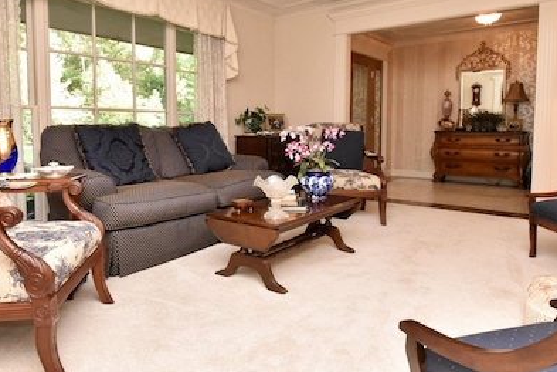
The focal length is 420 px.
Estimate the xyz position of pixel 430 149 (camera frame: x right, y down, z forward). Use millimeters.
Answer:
(2543, -636, 7270)

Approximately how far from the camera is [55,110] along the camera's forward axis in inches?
134

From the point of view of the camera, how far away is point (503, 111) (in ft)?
21.9

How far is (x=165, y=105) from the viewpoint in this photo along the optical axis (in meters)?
4.35

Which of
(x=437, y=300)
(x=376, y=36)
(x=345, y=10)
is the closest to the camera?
(x=437, y=300)

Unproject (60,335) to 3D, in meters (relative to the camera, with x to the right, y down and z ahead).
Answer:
(-0.97, 0.66, 1.82)

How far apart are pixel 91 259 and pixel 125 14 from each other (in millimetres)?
2851

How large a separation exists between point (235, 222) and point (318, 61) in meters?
3.64

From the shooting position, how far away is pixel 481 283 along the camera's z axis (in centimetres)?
256

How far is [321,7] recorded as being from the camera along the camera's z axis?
17.4ft

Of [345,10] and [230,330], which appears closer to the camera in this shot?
[230,330]

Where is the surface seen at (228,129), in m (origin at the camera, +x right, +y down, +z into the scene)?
(-0.62, -0.70, 5.06)

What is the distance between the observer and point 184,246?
294 cm

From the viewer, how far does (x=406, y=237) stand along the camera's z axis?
11.4ft

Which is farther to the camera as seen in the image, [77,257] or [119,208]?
[119,208]

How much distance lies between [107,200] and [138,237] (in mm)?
306

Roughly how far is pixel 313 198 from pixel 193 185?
0.90 meters

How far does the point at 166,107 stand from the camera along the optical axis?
435cm

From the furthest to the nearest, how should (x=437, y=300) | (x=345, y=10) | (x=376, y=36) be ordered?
(x=376, y=36), (x=345, y=10), (x=437, y=300)

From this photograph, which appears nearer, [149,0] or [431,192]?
[149,0]

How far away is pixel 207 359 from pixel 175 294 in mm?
674

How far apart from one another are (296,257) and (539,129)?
2.98 metres

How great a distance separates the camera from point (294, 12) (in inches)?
216
